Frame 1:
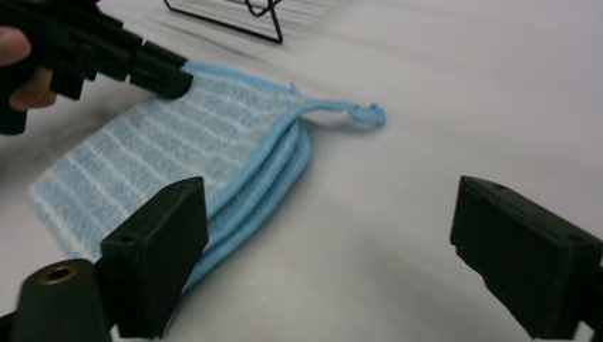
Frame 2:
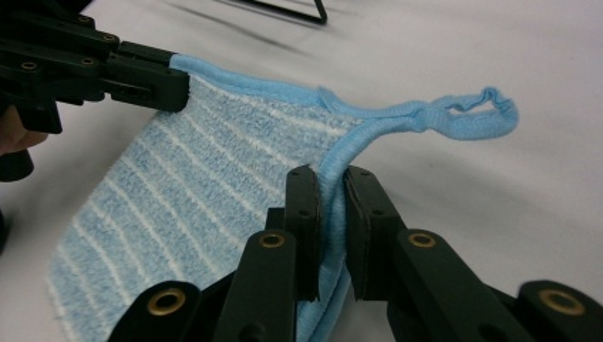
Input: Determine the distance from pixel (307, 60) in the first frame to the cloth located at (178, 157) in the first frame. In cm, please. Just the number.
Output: 13.1
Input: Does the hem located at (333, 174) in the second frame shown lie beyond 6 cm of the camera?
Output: yes
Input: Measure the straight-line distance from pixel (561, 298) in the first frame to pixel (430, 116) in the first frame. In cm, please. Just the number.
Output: 14.6
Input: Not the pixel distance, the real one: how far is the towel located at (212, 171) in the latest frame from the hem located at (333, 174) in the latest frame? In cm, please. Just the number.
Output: 8.0
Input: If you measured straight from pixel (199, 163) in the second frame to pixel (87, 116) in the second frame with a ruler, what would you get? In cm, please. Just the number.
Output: 17.9
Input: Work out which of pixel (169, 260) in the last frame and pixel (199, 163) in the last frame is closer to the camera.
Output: pixel (169, 260) in the last frame
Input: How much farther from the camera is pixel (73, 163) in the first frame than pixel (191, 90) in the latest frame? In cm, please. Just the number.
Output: 4.4
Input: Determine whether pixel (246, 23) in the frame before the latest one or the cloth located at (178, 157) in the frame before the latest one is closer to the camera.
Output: cloth located at (178, 157) in the frame before the latest one
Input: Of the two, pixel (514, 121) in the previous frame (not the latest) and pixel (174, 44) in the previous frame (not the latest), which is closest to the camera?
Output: pixel (514, 121) in the previous frame (not the latest)
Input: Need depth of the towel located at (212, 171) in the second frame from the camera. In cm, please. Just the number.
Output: 15.7
